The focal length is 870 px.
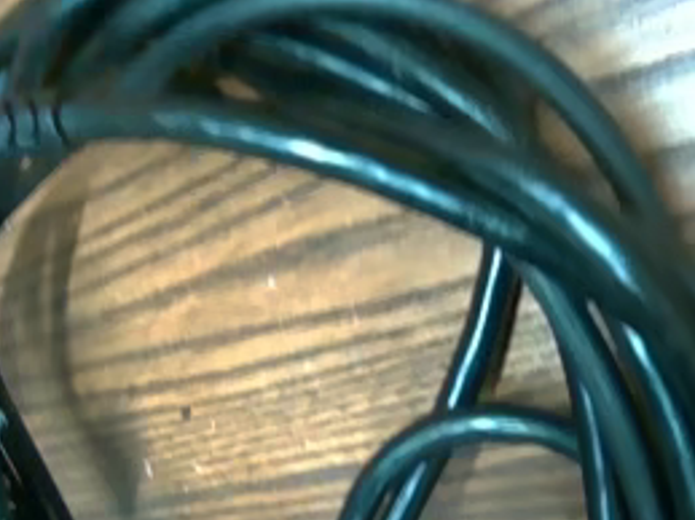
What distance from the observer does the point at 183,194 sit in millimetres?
146

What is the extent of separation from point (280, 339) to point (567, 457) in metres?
0.05

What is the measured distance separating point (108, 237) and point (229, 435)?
0.04 m

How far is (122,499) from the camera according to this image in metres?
0.17

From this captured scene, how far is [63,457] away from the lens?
175 millimetres

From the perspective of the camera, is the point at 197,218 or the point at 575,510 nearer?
the point at 575,510

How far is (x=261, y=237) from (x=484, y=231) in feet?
0.17

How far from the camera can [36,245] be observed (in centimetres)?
17.1

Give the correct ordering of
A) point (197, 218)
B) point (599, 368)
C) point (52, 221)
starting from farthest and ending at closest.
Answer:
point (52, 221) > point (197, 218) > point (599, 368)

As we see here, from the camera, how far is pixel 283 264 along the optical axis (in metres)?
0.14

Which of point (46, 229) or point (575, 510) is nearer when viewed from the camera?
point (575, 510)

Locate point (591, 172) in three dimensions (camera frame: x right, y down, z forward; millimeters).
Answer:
(29, -10, 105)

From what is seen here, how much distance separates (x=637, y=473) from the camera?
94mm

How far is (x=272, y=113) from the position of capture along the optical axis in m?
0.10

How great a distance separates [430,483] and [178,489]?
0.06 meters

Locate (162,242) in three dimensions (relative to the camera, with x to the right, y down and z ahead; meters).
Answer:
(-0.032, -0.003, 0.150)

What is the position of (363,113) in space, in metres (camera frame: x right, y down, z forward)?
(0.002, -0.016, 0.100)

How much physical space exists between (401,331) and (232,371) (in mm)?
35

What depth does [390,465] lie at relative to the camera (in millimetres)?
114

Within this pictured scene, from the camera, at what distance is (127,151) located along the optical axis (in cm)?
15.2

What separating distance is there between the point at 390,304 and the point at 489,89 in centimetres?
3.5

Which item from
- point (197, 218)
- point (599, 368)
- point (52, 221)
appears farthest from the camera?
point (52, 221)

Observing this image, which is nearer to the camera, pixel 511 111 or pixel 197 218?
pixel 511 111
